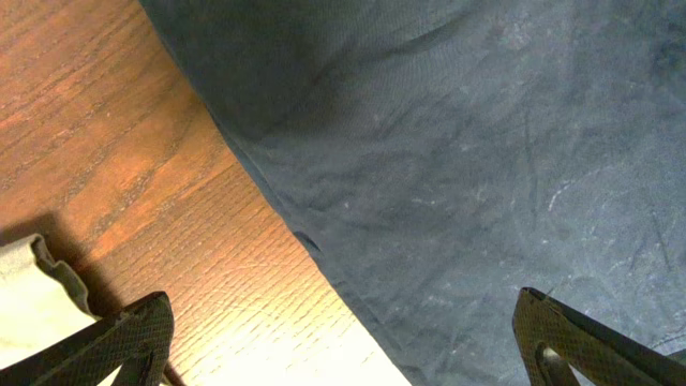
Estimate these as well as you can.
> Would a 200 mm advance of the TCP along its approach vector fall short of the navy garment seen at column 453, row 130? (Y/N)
N.
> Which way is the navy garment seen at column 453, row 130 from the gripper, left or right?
Right.
